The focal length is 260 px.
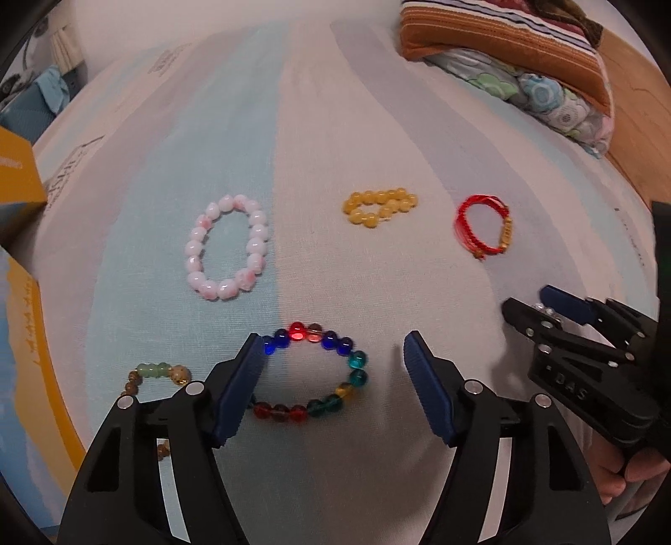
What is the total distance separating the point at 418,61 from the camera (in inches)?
19.92

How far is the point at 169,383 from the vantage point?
0.114 metres

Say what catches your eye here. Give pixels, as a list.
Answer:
- multicoloured bead bracelet [315,370]
- pink-white bracelet [228,247]
- green-and-brown beaded strand [157,372]
- yellow bead bracelet [379,207]

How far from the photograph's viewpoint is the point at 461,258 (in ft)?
0.559

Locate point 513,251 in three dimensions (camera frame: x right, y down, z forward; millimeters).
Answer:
(153, -20, 180)

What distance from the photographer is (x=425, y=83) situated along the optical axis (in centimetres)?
40.0

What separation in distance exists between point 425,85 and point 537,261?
1.398 ft

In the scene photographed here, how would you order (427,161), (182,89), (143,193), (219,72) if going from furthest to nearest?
(219,72) → (182,89) → (427,161) → (143,193)

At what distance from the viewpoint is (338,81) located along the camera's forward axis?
344mm

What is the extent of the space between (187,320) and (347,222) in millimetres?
122

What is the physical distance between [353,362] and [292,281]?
58 millimetres

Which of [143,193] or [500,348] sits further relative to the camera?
[143,193]

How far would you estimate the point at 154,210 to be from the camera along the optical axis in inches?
6.77

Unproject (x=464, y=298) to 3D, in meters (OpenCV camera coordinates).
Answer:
(0.087, 0.015, 0.156)

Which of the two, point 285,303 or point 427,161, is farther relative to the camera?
point 427,161

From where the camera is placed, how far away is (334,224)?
17.5 cm

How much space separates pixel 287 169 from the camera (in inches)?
7.96

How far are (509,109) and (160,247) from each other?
75.1 centimetres
